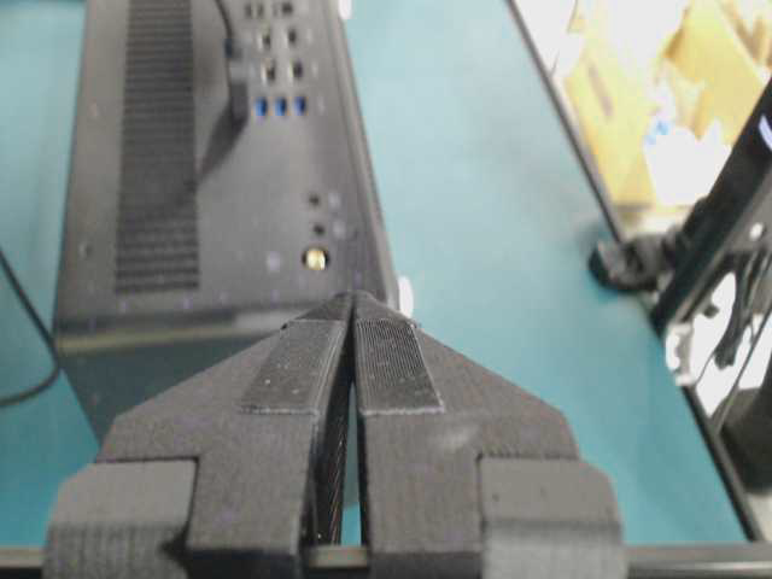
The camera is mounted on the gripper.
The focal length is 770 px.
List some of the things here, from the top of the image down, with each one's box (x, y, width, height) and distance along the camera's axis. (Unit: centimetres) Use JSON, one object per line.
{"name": "cardboard box", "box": [668, 0, 99, 144], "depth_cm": 154.3}
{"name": "black desktop computer", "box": [55, 0, 342, 438], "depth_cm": 29.7}
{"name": "cardboard box", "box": [565, 8, 90, 198], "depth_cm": 148.4}

